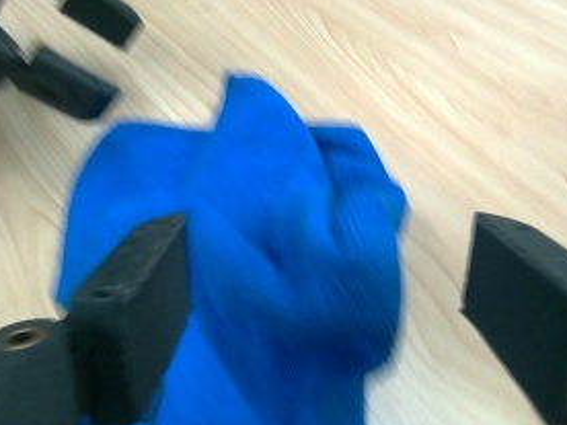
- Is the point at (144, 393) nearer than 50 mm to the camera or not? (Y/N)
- N
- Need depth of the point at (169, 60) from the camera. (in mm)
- 297 mm
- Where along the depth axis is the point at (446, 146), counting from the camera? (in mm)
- 254 mm
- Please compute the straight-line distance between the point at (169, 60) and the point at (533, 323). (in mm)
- 278 mm
